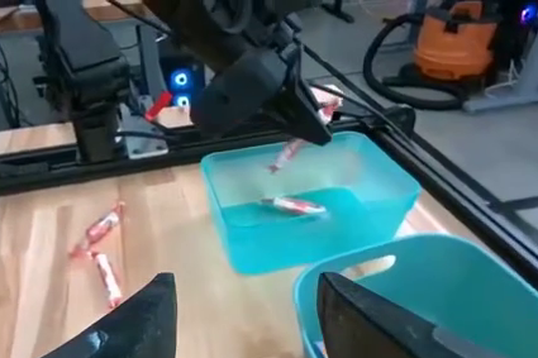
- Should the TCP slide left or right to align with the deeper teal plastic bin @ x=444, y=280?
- right
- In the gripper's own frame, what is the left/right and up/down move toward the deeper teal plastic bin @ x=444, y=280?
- 162 millimeters right / 93 millimeters down
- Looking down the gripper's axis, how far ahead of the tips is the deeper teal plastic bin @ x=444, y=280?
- 183 millimeters
